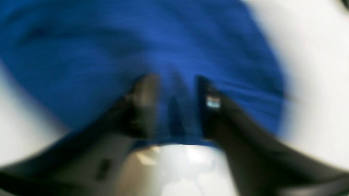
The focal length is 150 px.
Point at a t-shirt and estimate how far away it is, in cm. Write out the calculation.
Pixel: (136, 49)
Endpoints: (10, 72), (281, 72)
Size in the image = 281 - 10 = 271 px
Real size: about 28.2 cm
Distance from the camera = focal length * real size / size in the image = 150 * 28.2 / 271 = 15.6 cm
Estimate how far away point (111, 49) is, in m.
0.145
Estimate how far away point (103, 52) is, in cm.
14.4
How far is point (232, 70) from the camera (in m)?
0.168
